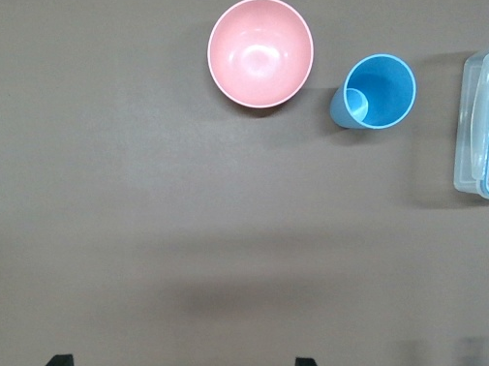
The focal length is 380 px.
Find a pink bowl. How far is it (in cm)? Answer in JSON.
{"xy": [260, 45], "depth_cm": 51.3}
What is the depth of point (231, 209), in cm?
55.8
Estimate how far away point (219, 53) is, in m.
0.499
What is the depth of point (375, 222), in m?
0.557
